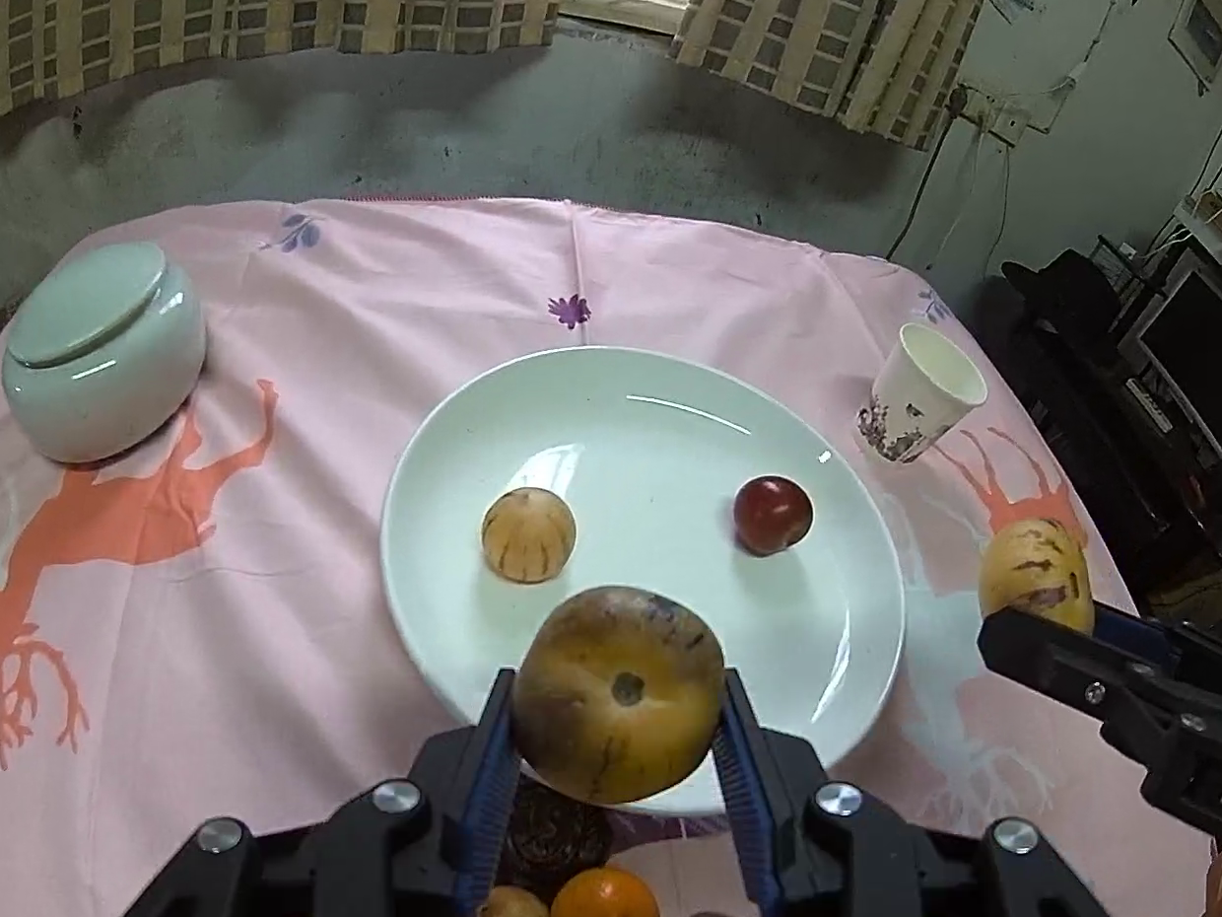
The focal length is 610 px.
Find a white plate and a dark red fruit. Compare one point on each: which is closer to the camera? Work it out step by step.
White plate: pixel (665, 417), depth ≈ 35.4 cm
Dark red fruit: pixel (774, 516), depth ≈ 30.0 cm
Depths: 30.0 < 35.4
Closer to the camera: dark red fruit
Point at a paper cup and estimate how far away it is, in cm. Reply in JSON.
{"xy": [923, 392], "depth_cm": 33.5}
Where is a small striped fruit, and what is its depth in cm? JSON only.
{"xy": [529, 535], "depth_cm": 25.8}
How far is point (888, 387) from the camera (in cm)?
35.8
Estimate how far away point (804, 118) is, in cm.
82.7
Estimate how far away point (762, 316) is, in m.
0.45
